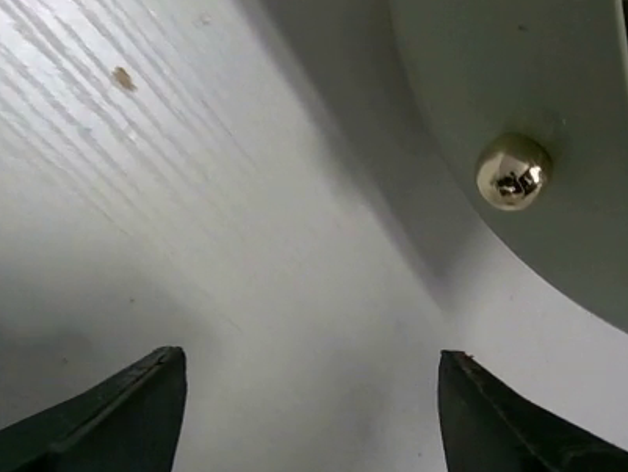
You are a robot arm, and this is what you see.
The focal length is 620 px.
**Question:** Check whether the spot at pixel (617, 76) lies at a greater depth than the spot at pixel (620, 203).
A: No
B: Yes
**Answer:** A: No

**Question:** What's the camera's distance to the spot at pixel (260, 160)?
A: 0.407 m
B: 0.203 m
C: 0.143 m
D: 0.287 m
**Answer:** B: 0.203 m

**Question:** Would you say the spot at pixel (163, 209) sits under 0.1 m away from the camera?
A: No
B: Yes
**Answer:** A: No

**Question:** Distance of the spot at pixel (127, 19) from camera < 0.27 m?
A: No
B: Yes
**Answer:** B: Yes

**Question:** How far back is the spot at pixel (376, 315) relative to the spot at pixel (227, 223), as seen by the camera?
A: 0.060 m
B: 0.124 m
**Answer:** A: 0.060 m

